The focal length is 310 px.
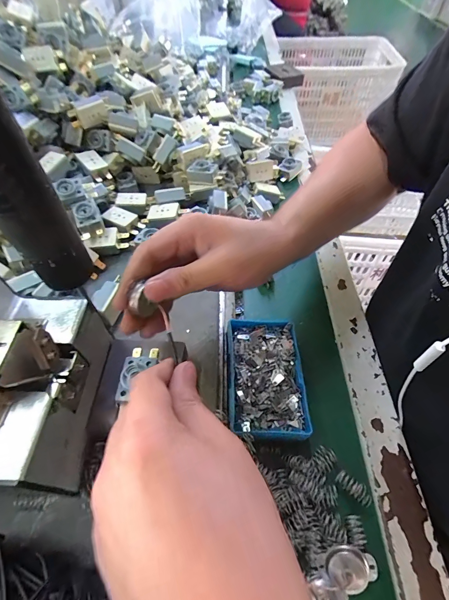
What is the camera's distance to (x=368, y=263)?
68.3 centimetres

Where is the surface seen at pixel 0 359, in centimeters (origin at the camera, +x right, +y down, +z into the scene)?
(-13.4, 3.5, 18.6)

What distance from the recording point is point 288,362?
31.0 centimetres

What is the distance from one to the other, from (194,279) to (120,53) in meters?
0.498

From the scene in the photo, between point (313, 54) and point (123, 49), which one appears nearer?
point (123, 49)

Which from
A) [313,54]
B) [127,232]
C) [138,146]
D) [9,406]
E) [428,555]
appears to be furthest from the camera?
[313,54]

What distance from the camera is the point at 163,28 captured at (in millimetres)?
715

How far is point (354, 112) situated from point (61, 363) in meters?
1.514

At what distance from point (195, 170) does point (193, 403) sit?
1.088ft

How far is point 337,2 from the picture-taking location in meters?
2.022

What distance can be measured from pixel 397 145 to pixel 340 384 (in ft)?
0.793

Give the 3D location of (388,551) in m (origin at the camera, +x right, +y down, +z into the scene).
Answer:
(0.124, 0.189, 0.234)

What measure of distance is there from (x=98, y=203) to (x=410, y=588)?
1.519 feet

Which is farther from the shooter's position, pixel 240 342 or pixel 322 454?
pixel 240 342

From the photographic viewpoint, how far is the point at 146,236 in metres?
0.369

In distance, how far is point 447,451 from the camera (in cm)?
27.3

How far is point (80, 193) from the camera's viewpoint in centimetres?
35.8

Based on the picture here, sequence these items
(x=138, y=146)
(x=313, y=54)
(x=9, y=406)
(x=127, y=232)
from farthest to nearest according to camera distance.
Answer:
(x=313, y=54) > (x=138, y=146) > (x=127, y=232) > (x=9, y=406)

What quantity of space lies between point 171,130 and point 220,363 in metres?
0.318

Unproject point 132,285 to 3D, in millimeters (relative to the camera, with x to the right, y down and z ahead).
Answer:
(-61, -10, 207)

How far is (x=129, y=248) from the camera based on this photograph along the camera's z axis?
37.3 cm

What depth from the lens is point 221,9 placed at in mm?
1172
